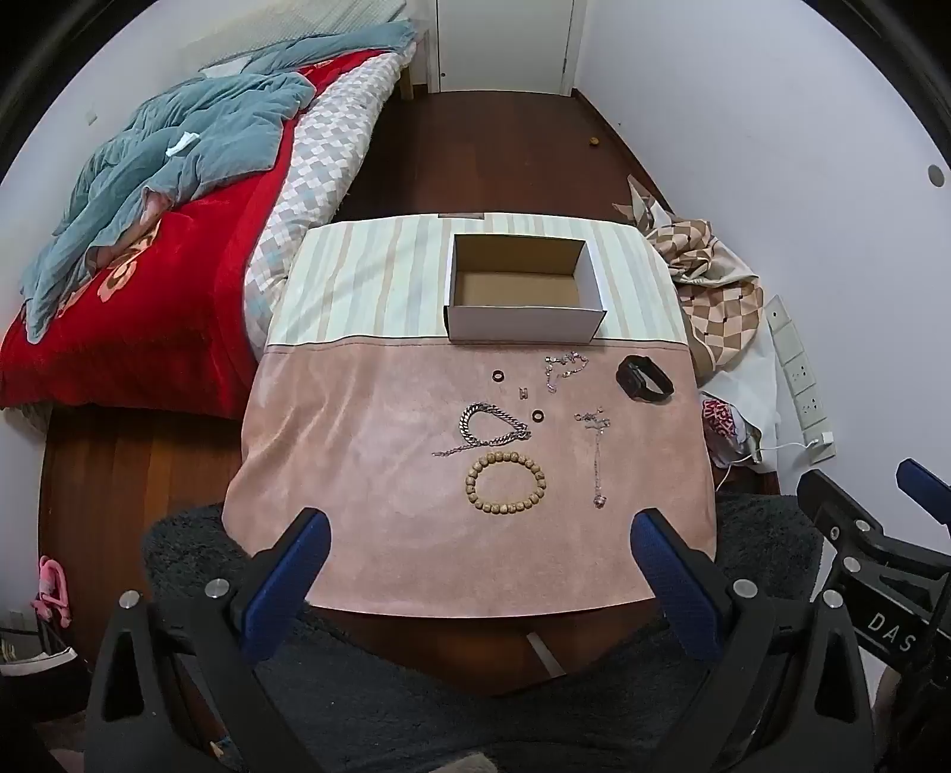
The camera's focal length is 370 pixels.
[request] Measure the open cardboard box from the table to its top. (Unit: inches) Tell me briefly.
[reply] Its top is 3 inches up.
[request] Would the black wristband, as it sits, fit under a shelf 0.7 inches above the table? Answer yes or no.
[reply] No
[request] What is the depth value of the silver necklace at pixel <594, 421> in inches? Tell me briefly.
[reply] I'd say 16 inches.
